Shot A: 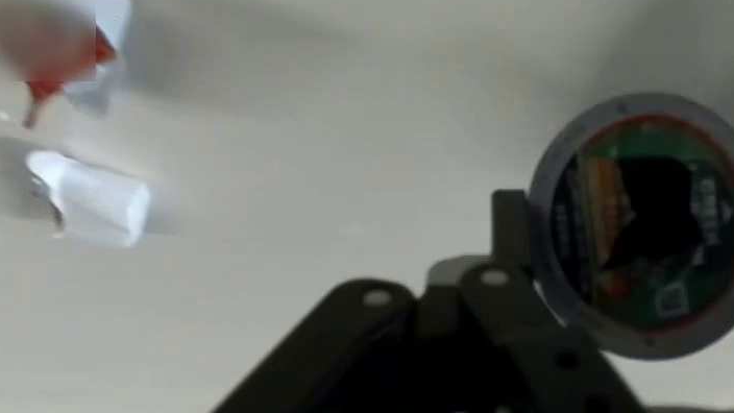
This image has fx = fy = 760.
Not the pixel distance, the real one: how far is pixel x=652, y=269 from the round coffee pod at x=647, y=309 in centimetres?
0.7 cm

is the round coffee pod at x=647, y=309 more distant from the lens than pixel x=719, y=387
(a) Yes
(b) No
(b)

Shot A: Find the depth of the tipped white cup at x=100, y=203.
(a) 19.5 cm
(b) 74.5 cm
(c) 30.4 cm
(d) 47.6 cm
(c)

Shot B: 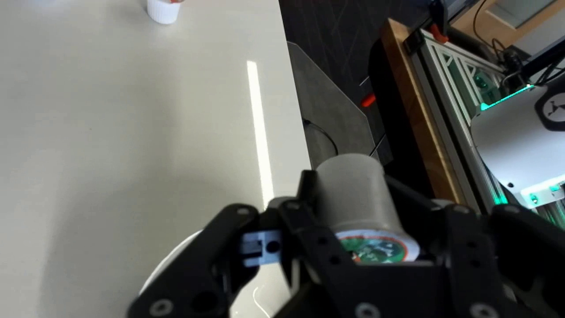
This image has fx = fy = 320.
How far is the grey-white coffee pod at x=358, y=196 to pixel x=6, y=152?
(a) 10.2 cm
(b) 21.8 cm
(b)

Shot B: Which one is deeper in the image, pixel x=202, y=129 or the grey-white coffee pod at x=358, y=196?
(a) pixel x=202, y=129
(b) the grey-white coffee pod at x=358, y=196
(a)

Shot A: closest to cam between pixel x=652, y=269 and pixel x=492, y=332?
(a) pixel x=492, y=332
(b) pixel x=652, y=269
(a)

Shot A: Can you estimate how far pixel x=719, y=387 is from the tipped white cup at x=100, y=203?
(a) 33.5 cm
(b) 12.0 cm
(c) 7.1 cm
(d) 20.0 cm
(a)

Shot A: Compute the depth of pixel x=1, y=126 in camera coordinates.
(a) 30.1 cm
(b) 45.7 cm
(a)

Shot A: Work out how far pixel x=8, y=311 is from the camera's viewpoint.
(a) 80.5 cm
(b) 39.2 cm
(b)

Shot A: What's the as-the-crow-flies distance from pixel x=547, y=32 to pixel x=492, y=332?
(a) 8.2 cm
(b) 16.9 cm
(b)

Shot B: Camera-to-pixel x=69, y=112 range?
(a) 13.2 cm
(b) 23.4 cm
(b)

